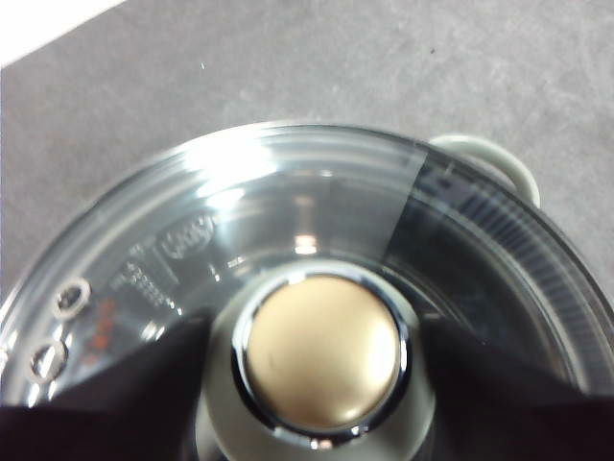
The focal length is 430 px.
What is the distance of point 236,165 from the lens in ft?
0.713

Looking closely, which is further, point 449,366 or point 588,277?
point 588,277

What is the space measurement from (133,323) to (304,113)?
10.31 inches

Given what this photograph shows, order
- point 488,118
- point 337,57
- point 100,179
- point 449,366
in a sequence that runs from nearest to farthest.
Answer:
point 449,366
point 100,179
point 488,118
point 337,57

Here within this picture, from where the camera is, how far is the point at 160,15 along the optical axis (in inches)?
18.09

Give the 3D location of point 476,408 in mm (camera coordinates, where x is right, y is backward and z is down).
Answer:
(34, -93, 38)

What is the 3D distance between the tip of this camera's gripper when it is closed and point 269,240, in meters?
0.103

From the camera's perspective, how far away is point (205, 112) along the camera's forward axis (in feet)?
1.306

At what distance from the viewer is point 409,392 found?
0.386 feet

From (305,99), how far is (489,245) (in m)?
0.258

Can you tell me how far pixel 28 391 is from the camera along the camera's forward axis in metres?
0.161

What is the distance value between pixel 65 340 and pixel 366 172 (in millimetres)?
152

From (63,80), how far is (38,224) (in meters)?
0.157

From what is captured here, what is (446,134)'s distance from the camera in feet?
1.277

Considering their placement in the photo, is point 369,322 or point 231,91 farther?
point 231,91

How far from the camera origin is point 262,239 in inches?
9.03

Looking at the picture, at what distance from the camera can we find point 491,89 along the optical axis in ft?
1.357

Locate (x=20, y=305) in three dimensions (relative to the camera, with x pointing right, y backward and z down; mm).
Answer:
(-116, -173, 30)

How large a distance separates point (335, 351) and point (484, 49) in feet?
1.391

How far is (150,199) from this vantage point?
7.87 inches

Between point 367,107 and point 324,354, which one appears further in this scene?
point 367,107

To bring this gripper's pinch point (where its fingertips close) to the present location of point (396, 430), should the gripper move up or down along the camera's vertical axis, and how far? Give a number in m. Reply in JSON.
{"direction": "down", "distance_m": 0.026}

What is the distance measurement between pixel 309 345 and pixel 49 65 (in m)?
0.448

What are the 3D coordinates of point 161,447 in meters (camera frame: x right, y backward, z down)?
(-0.033, -0.096, 0.047)

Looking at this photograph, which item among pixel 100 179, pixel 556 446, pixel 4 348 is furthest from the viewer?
pixel 100 179

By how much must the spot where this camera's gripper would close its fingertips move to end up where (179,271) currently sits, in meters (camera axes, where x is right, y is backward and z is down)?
(-0.065, -0.078, -0.008)

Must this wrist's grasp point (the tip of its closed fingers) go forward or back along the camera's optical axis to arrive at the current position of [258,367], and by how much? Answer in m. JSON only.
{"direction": "back", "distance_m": 0.024}
